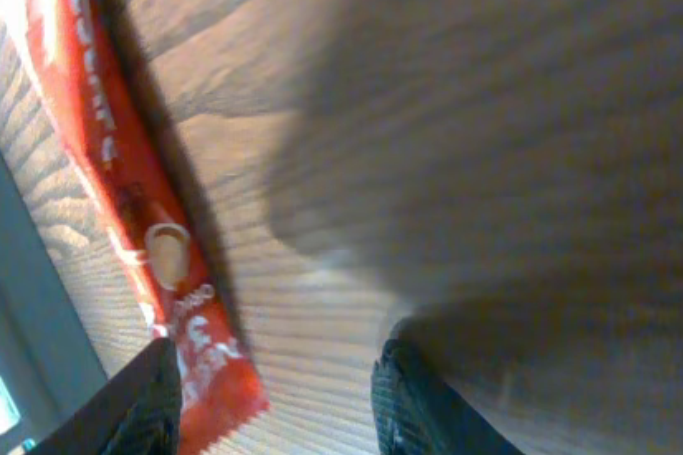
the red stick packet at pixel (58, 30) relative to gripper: Left by 5cm, up by 5cm, forward by 5cm.
